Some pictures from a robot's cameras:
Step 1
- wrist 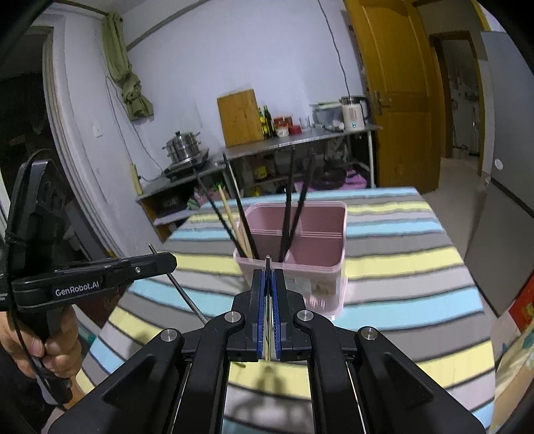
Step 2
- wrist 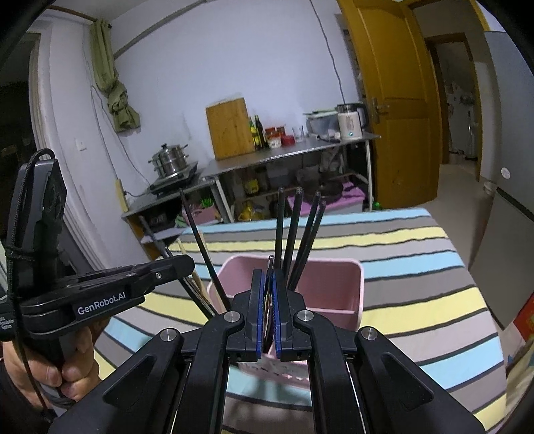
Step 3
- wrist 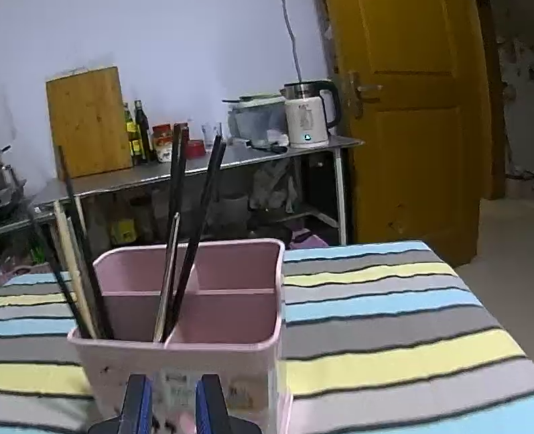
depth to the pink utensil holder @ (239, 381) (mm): 239
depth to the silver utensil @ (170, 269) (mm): 260
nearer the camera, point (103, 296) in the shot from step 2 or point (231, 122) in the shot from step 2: point (103, 296) in the shot from step 2
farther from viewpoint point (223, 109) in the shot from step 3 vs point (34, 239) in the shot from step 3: point (223, 109) in the shot from step 3
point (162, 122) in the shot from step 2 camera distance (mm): 1357
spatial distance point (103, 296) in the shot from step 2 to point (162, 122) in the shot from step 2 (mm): 1718
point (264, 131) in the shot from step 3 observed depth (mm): 1649
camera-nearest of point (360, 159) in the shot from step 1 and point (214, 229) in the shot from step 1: point (214, 229) in the shot from step 1
